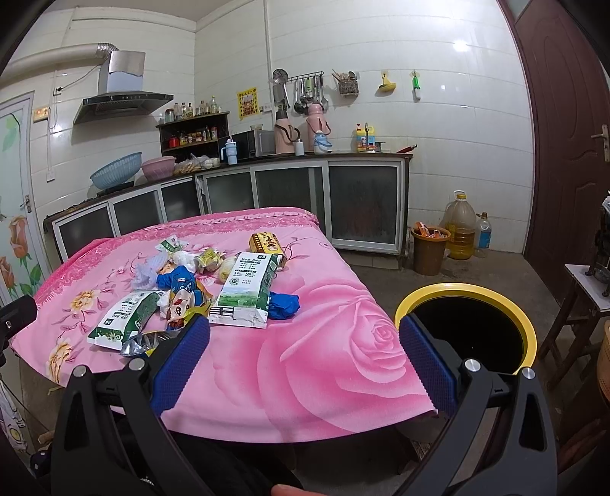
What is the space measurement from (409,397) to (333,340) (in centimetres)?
10.7

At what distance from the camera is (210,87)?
211.1cm

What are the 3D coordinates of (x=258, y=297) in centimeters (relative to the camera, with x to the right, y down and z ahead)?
(-6.2, 6.6, 30.3)

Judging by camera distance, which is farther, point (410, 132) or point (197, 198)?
point (197, 198)

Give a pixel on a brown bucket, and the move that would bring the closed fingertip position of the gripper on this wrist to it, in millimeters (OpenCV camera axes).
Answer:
[429,250], offset (765, -23, 1175)

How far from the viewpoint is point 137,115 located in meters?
1.661

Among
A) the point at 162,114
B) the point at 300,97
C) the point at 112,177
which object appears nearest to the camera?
the point at 112,177

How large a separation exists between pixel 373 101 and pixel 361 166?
0.771m

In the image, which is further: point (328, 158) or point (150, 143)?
point (150, 143)

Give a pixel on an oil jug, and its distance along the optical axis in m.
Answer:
(461, 225), 1.449 m

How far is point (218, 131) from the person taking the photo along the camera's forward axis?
2.275m

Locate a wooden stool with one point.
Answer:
(587, 298)

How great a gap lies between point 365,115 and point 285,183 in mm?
894

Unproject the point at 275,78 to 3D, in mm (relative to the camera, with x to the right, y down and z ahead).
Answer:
(-279, -1586, 1762)

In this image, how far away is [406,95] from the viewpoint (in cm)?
143.8

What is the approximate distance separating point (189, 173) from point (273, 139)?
837 mm

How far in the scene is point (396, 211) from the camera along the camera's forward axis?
1.333 meters

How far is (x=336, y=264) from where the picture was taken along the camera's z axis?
1.514 ft

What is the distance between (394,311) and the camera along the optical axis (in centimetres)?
108.9

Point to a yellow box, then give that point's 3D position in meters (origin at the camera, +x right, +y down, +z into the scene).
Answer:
[267, 244], at (-0.076, -0.007, 0.467)

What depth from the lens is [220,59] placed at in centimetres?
191.4
